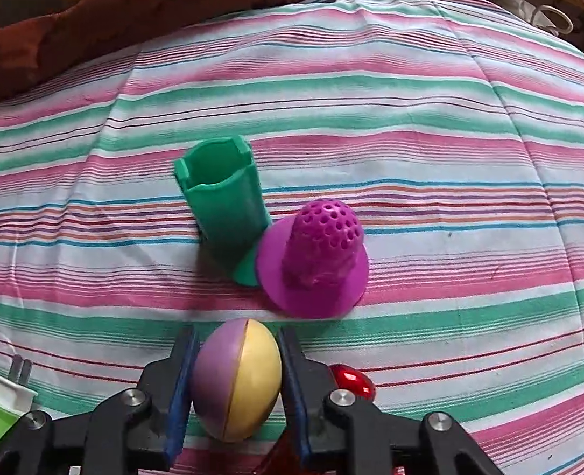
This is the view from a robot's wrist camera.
Measured from the camera, pixel <162, 107> is 22.8 centimetres away.
The distance between the lens and pixel <494, 328> is 14.8 centimetres.
The camera is separated from pixel <173, 455> by 6.2 centimetres.
Measured point to point, pixel <494, 328> and pixel <173, 455> are 16.1 centimetres apart.
The 3D distance between pixel <374, 378> and pixel <442, 372> comes to 3.5 centimetres.
